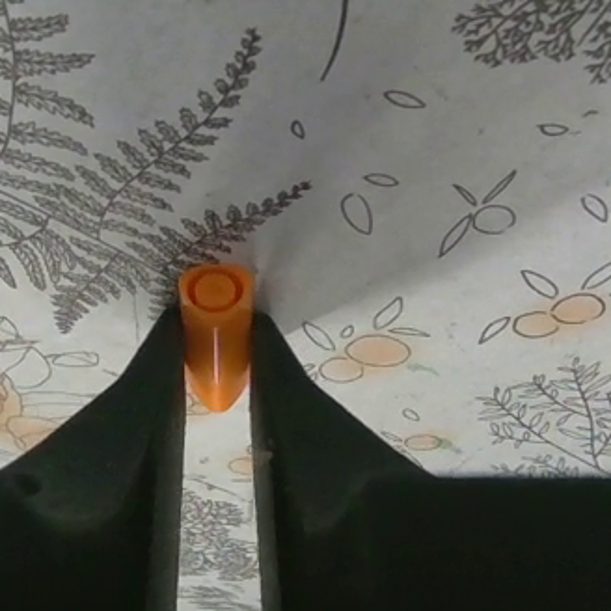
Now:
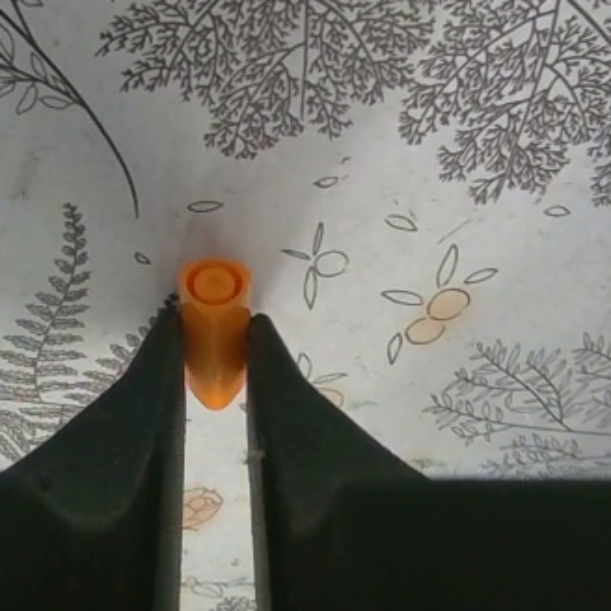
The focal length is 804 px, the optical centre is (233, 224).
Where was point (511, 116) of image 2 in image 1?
out of view
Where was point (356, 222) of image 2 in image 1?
[551, 187]
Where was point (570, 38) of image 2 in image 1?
out of view
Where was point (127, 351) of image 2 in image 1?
[221, 222]
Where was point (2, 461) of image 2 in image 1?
[24, 281]
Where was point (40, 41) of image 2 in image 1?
out of view
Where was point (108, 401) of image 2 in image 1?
on the gripper
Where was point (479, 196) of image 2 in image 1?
out of view
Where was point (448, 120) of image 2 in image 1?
out of view
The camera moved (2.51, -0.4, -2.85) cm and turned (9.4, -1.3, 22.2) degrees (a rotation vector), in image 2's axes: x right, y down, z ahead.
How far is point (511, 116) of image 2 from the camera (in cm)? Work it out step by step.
Match in image 1: out of view, so can't triangulate
Depth ≈ 13.8 cm
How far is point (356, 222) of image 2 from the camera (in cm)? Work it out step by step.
Match in image 1: (551, 187)
Lens distortion: small
Corrected for the turn = (551, 187) rotated by (-9.4, 1.3, -22.2) degrees = (557, 195)
Shift in x = 557 − 356 = 201 px
Pixels from centre = 557 − 233 = 324 px
Depth = (focal length × move right − pixels from centre × move ahead) / shift = (804 × 2.51 − 324 × (-2.85)) / 201 = (2018.04 − (-923.4)) / 201 = 2941.44 / 201 = 14.6 cm
